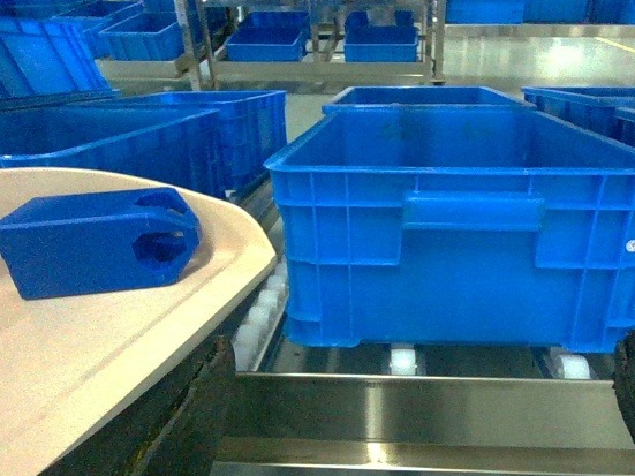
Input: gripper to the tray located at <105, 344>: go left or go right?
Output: Left
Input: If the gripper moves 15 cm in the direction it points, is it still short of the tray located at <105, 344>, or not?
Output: No
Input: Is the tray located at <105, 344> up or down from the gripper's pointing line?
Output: Down
